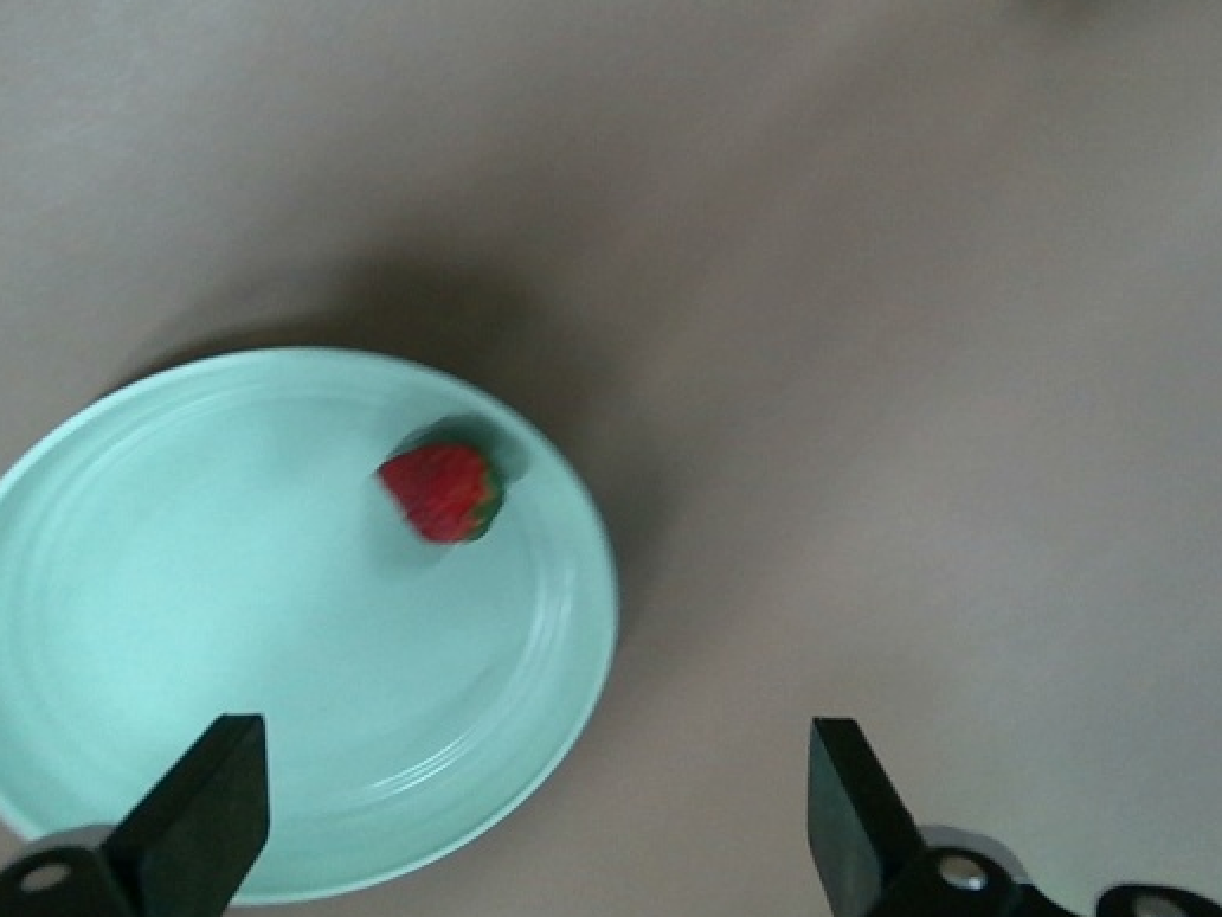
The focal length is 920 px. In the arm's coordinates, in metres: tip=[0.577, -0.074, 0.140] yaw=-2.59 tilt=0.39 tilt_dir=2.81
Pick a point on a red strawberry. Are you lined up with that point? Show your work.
Red strawberry: at (446, 486)
Spot straight below the gripper: (459, 449)
Offset right in the image ≈ -0.006 m
Offset up in the image ≈ -0.009 m
Image right, in the arm's axes = (cos(yaw), sin(yaw)) = (cos(-2.59), sin(-2.59)) = (-0.852, -0.524)
Image up, in the arm's axes = (-sin(yaw), cos(yaw)) = (0.524, -0.852)
Move = offset right × image right + offset up × image up = -0.006 × (-0.852, -0.524) + (-0.009) × (0.524, -0.852) = (0.000, 0.011) m
Target = tip + move = (0.577, -0.074) + (0.000, 0.011) = (0.577, -0.063) m
Length of the move = √(0.000² + 0.011²) = 0.011 m
Lined up (within 0.02 m)? 0.011 < 0.02, so yes
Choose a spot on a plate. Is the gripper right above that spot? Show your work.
Plate: at (200, 555)
Spot straight below the gripper: (459, 449)
Offset right in the image ≈ -0.081 m
Offset up in the image ≈ -0.033 m
Image right, in the arm's axes = (cos(yaw), sin(yaw)) = (cos(-2.59), sin(-2.59)) = (-0.852, -0.524)
Image up, in the arm's axes = (-sin(yaw), cos(yaw)) = (0.524, -0.852)
Move = offset right × image right + offset up × image up = -0.081 × (-0.852, -0.524) + (-0.033) × (0.524, -0.852) = (0.052, 0.071) m
Target = tip + move = (0.577, -0.074) + (0.052, 0.071) = (0.629, -0.003) m
Length of the move = √(0.052² + 0.071²) = 0.088 m
Lined up (within 0.02 m)? 0.088 ≥ 0.02, so no
